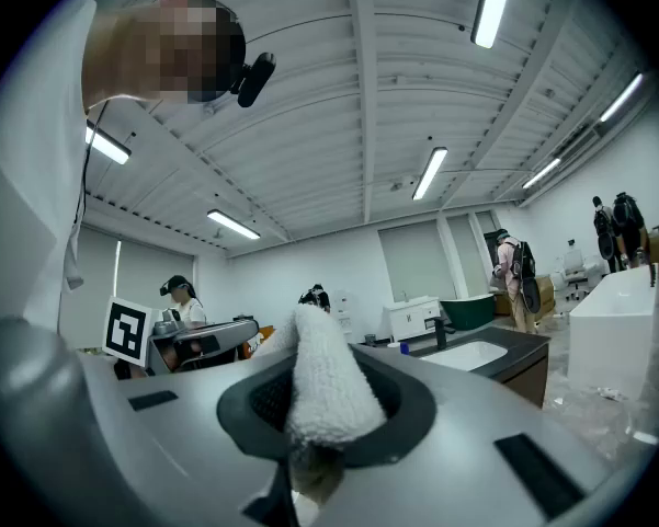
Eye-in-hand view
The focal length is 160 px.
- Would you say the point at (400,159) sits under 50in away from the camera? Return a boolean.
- false
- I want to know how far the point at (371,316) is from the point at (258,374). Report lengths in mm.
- 3862mm
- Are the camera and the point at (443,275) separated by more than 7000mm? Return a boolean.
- false
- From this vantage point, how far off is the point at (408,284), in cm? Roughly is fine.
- 373cm
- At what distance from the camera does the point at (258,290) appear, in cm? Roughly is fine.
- 415cm
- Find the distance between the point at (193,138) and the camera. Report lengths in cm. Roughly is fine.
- 122cm
